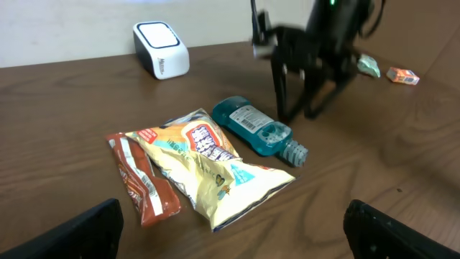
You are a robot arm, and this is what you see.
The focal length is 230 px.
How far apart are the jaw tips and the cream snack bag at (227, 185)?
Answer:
15.0 cm
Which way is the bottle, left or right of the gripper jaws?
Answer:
right
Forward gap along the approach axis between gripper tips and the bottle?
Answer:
25.5 cm
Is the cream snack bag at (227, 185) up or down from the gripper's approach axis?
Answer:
down
